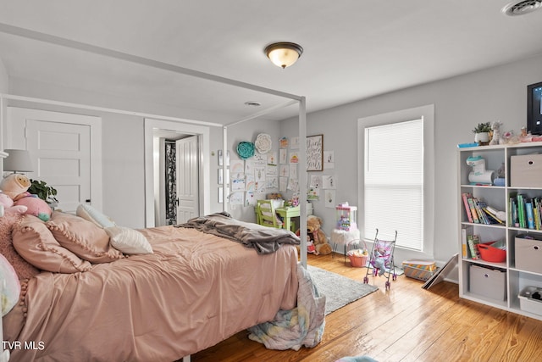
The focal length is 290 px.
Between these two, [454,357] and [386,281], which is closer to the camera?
[454,357]

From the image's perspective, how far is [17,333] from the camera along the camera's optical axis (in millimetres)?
1205

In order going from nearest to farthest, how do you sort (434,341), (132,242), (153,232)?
1. (132,242)
2. (434,341)
3. (153,232)

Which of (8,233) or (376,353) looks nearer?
(8,233)

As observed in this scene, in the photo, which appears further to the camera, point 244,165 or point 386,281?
point 244,165

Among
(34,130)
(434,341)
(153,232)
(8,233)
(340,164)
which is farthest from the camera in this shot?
(340,164)

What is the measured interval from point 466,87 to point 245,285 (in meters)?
3.15

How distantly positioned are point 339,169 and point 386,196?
88cm

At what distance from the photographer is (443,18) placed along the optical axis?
207 cm

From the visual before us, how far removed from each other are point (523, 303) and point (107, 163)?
4.70m

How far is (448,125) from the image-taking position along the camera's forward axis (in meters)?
3.38

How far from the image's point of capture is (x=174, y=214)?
5.91 m

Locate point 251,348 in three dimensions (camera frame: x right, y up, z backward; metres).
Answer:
(-0.14, -1.22, -2.13)

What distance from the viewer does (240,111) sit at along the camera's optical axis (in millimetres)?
4852

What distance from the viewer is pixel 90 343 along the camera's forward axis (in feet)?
4.47

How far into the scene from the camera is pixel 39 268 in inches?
56.4

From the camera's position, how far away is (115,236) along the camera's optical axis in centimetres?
181

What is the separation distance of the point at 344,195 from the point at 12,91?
171 inches

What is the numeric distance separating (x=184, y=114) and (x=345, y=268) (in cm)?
326

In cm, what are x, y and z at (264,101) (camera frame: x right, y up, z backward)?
(-9, 117, -428)

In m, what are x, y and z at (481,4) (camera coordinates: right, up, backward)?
(1.38, 1.16, -1.92)

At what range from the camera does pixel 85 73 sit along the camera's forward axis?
305 centimetres

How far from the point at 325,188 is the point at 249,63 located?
8.56 feet
